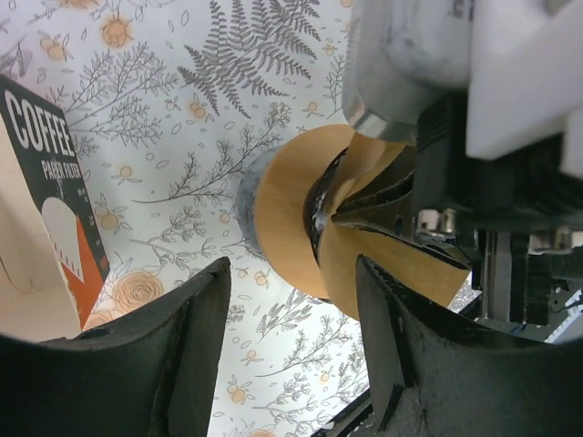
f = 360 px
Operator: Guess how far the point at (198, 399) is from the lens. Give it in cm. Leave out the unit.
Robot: 10.0
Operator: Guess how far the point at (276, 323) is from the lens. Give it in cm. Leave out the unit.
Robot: 35.2
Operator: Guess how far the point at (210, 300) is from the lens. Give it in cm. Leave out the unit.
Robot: 11.3
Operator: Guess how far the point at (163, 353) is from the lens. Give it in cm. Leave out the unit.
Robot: 7.4
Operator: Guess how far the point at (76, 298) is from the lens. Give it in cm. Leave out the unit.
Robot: 18.5
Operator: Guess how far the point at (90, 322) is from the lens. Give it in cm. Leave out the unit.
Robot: 28.9
